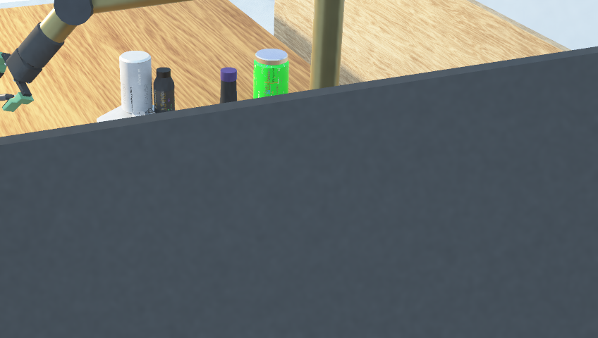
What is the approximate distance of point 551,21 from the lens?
532.1 centimetres

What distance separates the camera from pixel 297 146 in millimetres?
1209

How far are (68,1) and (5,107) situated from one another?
0.214 meters

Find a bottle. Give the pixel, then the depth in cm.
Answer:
(163,91), 210.4 cm

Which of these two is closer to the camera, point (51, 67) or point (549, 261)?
point (549, 261)

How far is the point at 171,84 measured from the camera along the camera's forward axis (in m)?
2.107

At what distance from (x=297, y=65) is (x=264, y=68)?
36.8 cm

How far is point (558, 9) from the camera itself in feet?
17.315

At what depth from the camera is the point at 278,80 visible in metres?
2.354

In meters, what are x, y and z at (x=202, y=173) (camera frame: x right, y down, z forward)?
(-0.112, 0.005, 1.168)

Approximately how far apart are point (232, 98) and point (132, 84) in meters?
0.340

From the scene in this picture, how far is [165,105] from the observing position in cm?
212.0

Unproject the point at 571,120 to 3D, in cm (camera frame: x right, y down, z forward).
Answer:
(37.7, -6.7, 139.0)

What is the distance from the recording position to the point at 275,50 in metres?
2.386

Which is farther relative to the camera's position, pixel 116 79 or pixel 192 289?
pixel 116 79

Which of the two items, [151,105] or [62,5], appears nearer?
[62,5]

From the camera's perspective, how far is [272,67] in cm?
233.7

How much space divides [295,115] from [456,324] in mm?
468
